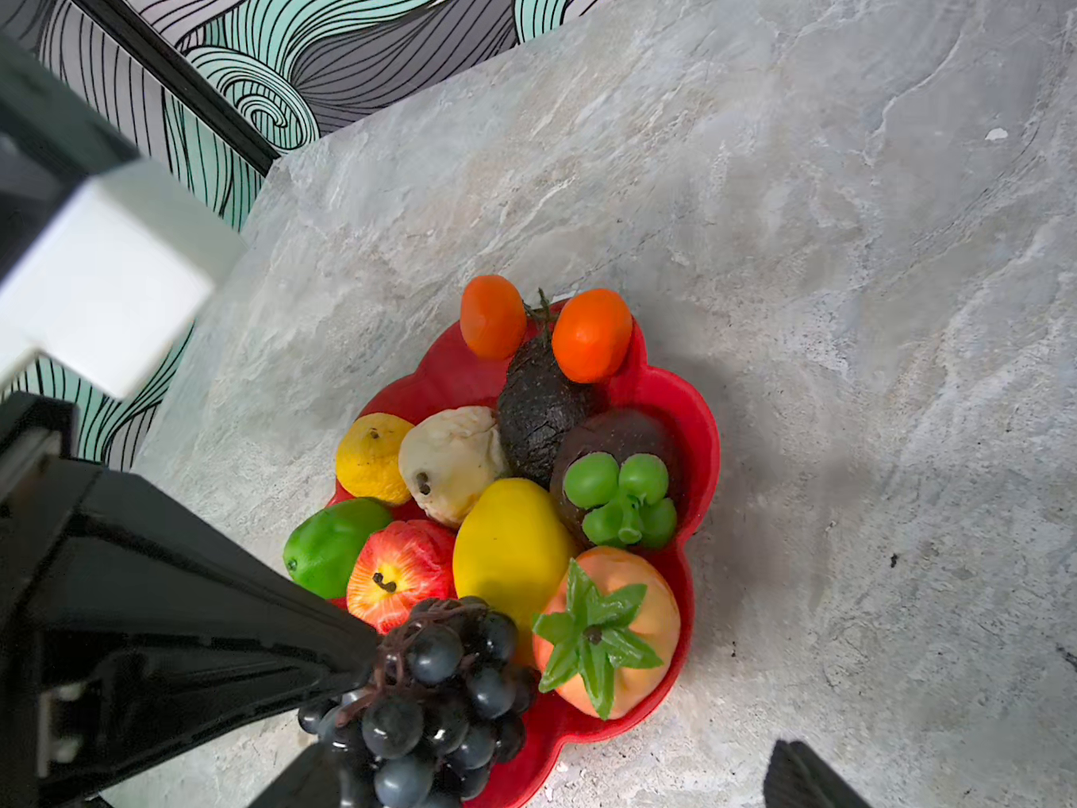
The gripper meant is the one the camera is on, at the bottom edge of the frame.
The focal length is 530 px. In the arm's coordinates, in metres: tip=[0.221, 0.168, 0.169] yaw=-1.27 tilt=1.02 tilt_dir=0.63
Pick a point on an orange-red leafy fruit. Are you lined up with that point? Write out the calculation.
Orange-red leafy fruit: at (607, 631)
Spot straight below the gripper: (730, 770)
Gap right in the image ≈ -0.021 m
Gap up in the image ≈ 0.041 m
Image right, in the arm's axes = (cos(yaw), sin(yaw)) = (cos(-1.27), sin(-1.27)) = (0.296, -0.955)
Image up, in the arm's axes = (-sin(yaw), cos(yaw)) = (0.955, 0.296)
Move = gap right * image right + gap up * image up = -0.021 * (0.296, -0.955) + 0.041 * (0.955, 0.296) = (0.033, 0.032) m
Goal = tip + move = (0.221, 0.168) + (0.033, 0.032) = (0.254, 0.200) m
Length of the move = sqrt(0.033^2 + 0.032^2) = 0.046 m
Lined up (within 0.02 m)? 0.046 >= 0.02, so no
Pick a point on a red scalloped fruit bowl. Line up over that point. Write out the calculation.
Red scalloped fruit bowl: at (694, 409)
Spot straight below the gripper: (730, 770)
Gap right in the image ≈ 0.013 m, after correcting for the viewing angle (in raw pixels, the point is left of the landing spot)
Gap up in the image ≈ 0.137 m
Image right, in the arm's axes = (cos(yaw), sin(yaw)) = (cos(-1.27), sin(-1.27)) = (0.296, -0.955)
Image up, in the arm's axes = (-sin(yaw), cos(yaw)) = (0.955, 0.296)
Move = gap right * image right + gap up * image up = 0.013 * (0.296, -0.955) + 0.137 * (0.955, 0.296) = (0.135, 0.028) m
Goal = tip + move = (0.221, 0.168) + (0.135, 0.028) = (0.356, 0.196) m
Length of the move = sqrt(0.135^2 + 0.028^2) = 0.138 m
Already lined up (within 0.02 m)? 0.138 >= 0.02, so no
